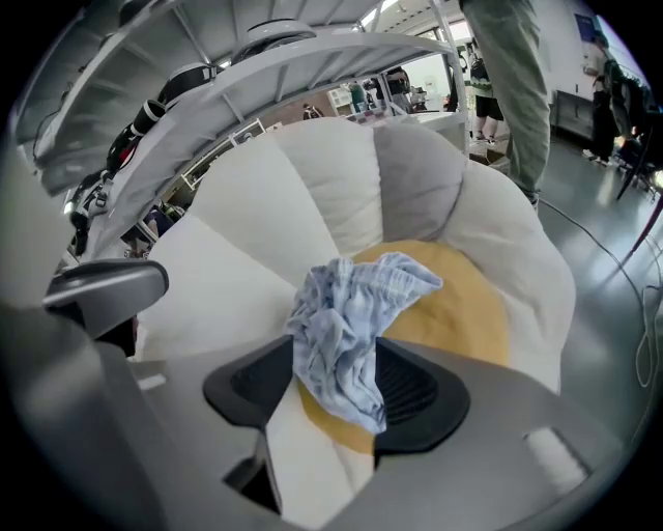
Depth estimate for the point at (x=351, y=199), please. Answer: 0.325 m.
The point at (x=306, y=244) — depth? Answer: 0.318 m.
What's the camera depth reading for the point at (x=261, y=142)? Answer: 0.280 m.
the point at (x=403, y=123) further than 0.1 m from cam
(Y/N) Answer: Y.
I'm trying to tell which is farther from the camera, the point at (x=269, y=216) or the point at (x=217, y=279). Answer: The point at (x=269, y=216).
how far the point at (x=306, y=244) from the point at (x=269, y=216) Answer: 0.091 m.
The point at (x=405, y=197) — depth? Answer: 0.316 m.
